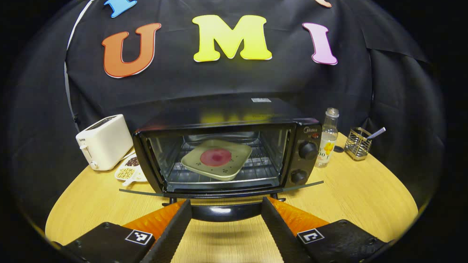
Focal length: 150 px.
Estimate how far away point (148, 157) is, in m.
0.255
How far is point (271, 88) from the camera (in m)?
0.611
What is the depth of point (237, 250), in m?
0.193
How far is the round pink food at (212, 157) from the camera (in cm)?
37.3
